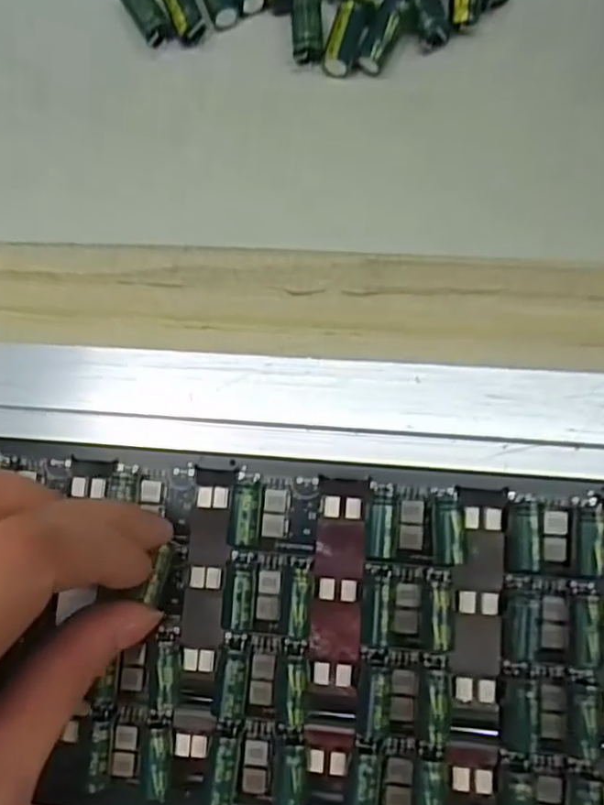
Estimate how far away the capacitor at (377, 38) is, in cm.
20.5
